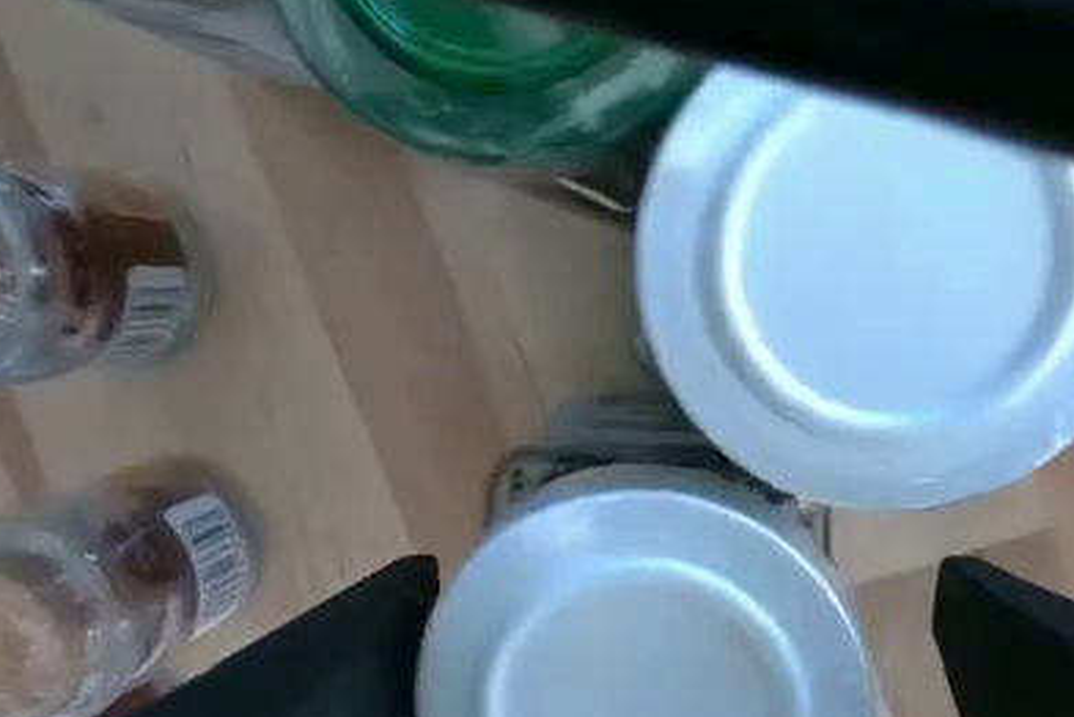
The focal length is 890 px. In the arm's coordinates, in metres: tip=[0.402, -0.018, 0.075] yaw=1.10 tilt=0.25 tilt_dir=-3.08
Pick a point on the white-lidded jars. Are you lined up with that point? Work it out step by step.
White-lidded jars: pixel (646, 704)
Where the gripper would land: (688, 592)
Error right in the image ≈ -0.003 m
Error up in the image ≈ -0.004 m
Image right, in the arm's axes = (cos(yaw), sin(yaw)) = (cos(1.10), sin(1.10)) = (0.454, 0.891)
Image up, in the arm's axes = (-sin(yaw), cos(yaw)) = (-0.891, 0.454)
Move = error right * image right + error up * image up = -0.003 * (0.454, 0.891) + (-0.004) * (-0.891, 0.454) = (0.002, -0.004) m
Goal = tip + move = (0.402, -0.018) + (0.002, -0.004) = (0.404, -0.022) m
Distance to move = sqrt(0.002^2 + (-0.004)^2) = 0.004 m
Lined up (within 0.02 m)? 0.004 < 0.02, so yes
